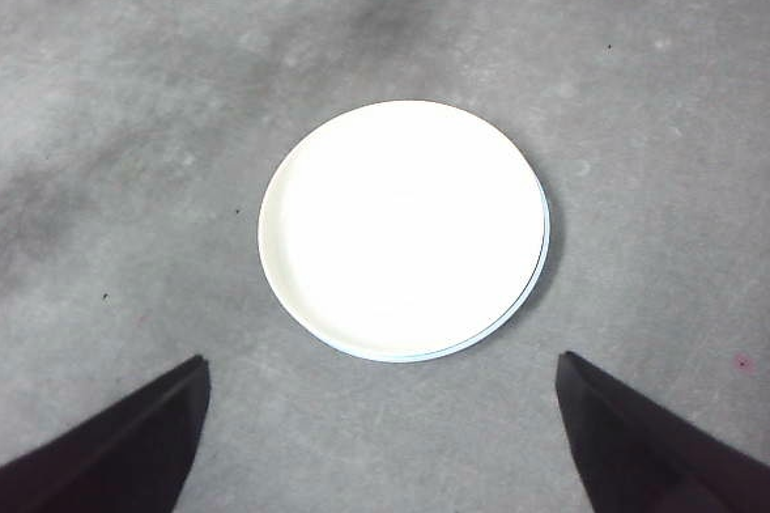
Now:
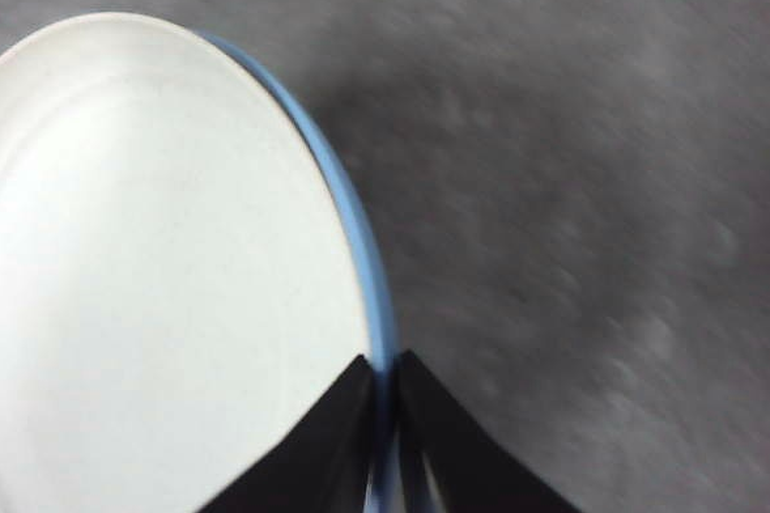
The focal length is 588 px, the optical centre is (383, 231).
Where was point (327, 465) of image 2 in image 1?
on the gripper
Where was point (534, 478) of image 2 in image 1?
on the gripper
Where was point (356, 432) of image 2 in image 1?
on the gripper
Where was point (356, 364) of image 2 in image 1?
on the gripper
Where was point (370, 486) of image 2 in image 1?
on the gripper
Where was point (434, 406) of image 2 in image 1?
on the gripper
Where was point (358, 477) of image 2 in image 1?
on the gripper
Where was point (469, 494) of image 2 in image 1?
on the gripper
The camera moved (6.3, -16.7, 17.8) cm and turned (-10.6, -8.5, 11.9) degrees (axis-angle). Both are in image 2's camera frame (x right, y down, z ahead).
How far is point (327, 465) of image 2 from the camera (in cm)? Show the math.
In image 1: it moves with the camera, so can't triangulate
Estimated depth ≈ 7.9 cm
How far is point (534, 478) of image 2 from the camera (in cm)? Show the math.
In image 1: it moves with the camera, so can't triangulate
Estimated depth ≈ 7.7 cm
